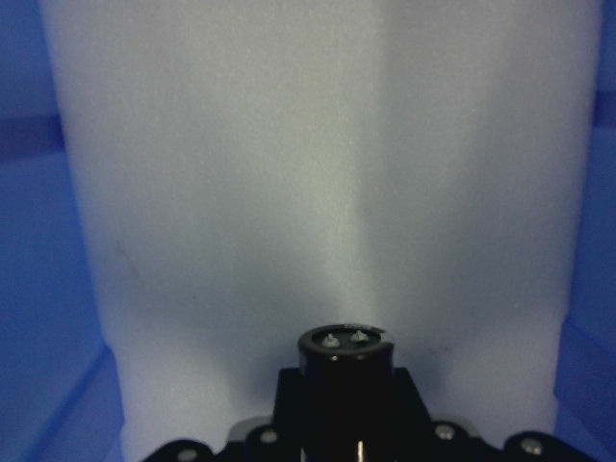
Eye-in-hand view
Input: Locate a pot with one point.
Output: No pot in this image.
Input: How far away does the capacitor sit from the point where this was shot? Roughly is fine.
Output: 135 mm.
